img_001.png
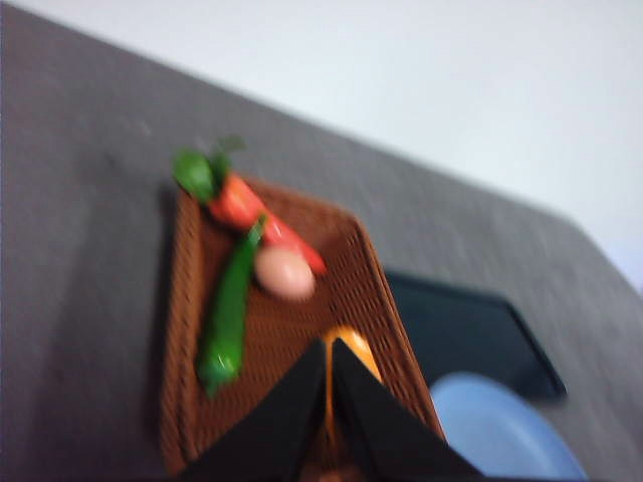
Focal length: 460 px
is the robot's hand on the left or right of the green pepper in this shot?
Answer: Right
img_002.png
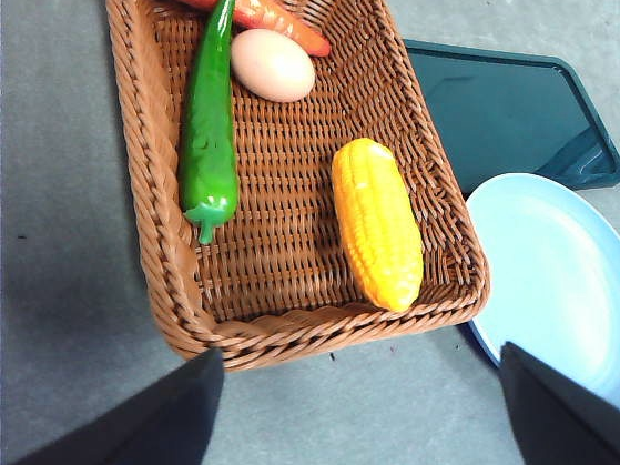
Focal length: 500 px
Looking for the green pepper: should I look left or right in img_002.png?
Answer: Left
